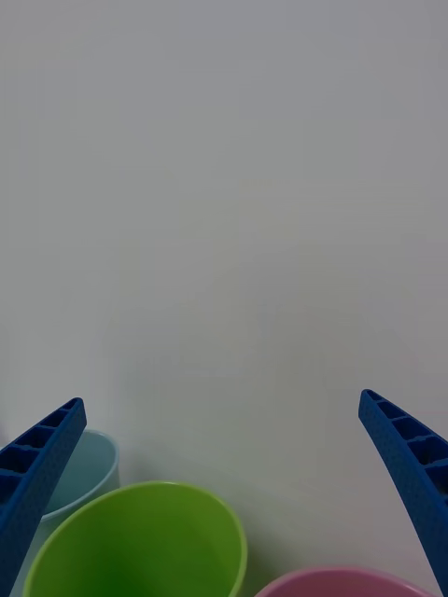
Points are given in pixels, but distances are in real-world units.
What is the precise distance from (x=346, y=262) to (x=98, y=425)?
467mm

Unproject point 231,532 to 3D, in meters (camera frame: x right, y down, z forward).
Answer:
(0.009, 0.201, 0.315)

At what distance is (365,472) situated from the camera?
339mm

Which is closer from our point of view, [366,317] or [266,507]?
[366,317]

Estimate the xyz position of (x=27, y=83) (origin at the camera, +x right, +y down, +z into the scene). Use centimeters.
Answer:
(-28.5, -32.2, 53.5)

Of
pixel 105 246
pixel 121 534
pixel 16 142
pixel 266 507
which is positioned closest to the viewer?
pixel 121 534

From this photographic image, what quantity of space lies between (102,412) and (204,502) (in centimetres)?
28.2

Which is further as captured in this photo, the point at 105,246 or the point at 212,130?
the point at 105,246

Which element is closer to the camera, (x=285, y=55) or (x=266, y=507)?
(x=285, y=55)

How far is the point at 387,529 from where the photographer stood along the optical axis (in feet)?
1.103

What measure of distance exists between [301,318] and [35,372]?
0.558 metres

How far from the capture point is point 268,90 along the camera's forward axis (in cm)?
32.5

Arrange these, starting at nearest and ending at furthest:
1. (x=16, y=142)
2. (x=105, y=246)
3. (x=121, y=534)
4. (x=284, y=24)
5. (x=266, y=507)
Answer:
(x=284, y=24), (x=121, y=534), (x=266, y=507), (x=105, y=246), (x=16, y=142)

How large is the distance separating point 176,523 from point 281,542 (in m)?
0.133

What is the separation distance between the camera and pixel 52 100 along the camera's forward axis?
0.508 metres

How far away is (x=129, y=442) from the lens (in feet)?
1.788

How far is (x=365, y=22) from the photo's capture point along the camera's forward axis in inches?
10.88

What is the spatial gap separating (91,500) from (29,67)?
578 mm

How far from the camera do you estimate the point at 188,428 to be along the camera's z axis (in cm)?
46.7

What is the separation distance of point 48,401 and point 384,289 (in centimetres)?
62.6

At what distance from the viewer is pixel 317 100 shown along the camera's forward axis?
0.304 metres

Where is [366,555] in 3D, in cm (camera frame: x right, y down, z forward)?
(14.3, 24.9, 35.4)

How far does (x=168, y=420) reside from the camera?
1.596 ft
